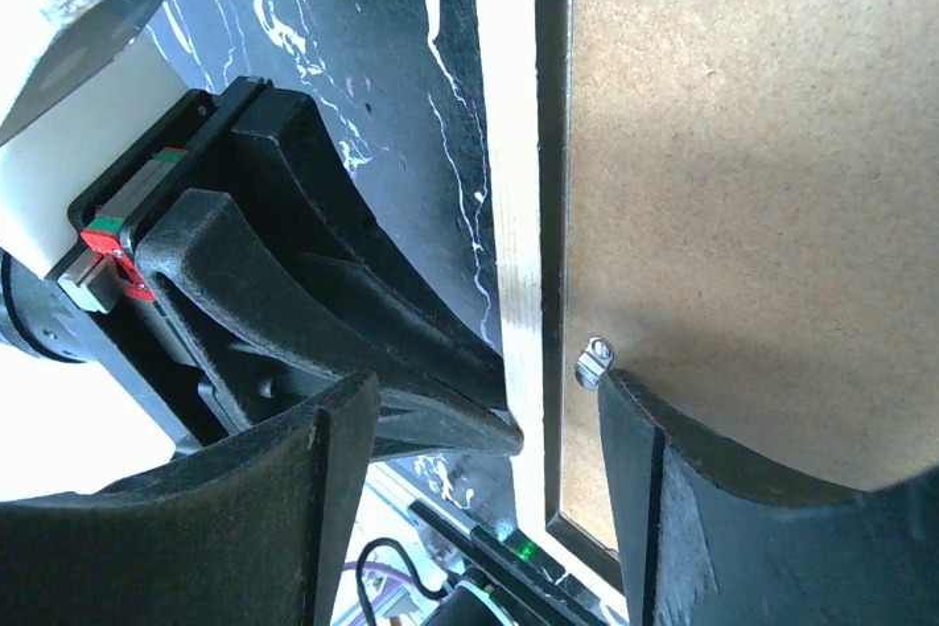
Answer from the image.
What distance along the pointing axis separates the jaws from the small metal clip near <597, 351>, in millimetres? 9 millimetres
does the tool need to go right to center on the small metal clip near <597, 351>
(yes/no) yes
